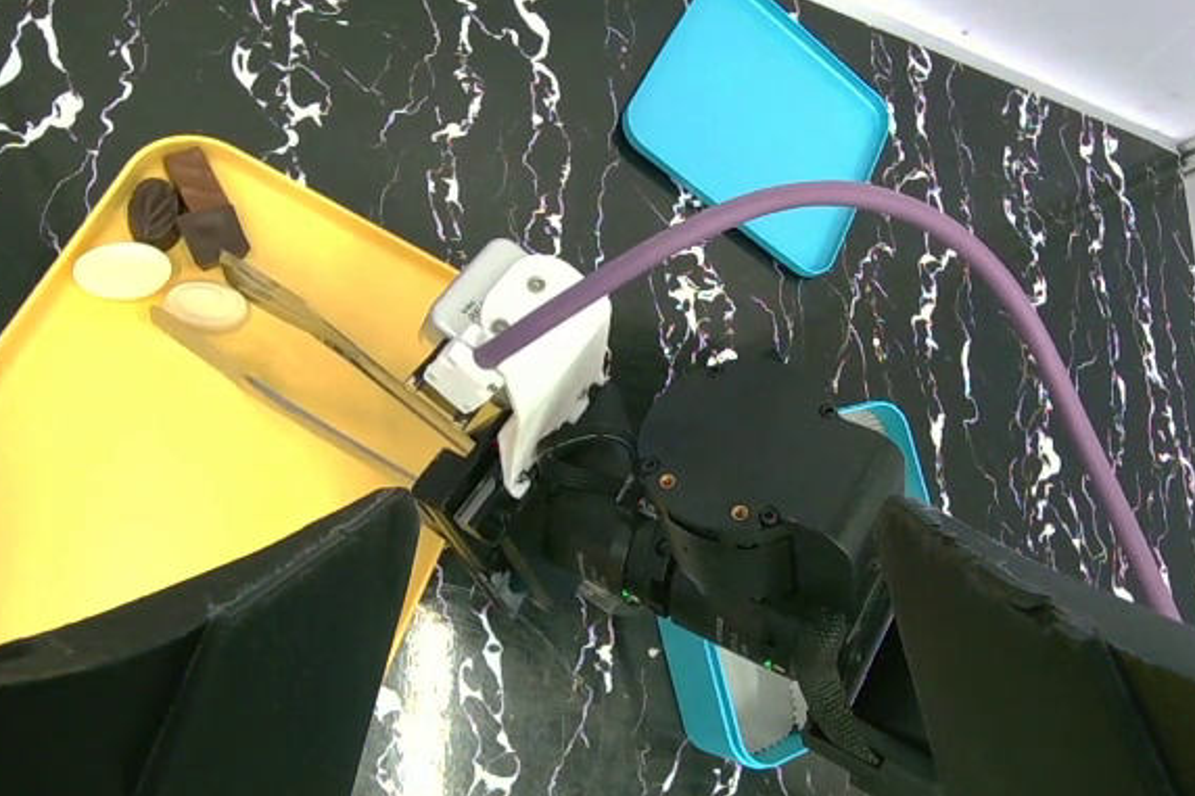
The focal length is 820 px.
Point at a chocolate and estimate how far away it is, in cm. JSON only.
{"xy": [155, 203], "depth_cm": 40.0}
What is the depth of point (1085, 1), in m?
0.692
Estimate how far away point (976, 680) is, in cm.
10.7
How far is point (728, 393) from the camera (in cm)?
23.2
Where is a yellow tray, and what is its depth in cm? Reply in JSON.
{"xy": [136, 471], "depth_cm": 38.3}
